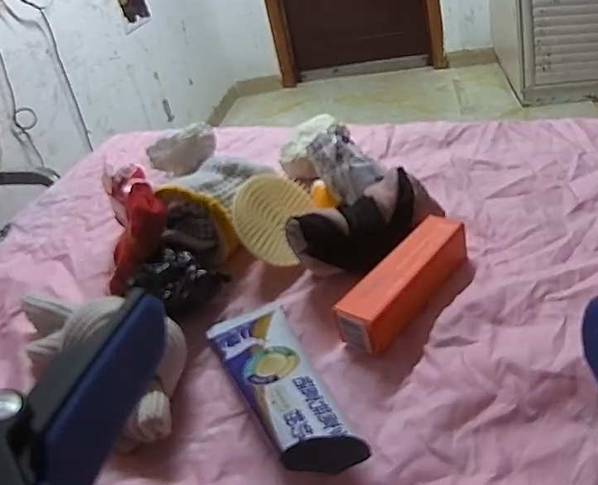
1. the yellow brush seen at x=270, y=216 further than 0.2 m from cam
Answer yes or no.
yes
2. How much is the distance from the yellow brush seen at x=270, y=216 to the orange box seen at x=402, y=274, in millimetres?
102 mm
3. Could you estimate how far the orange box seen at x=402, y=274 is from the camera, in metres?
0.250 m
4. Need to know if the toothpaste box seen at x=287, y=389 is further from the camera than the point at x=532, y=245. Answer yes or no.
no
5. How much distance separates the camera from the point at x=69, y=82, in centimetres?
141.2 cm
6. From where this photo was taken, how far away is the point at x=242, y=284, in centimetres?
30.8 cm
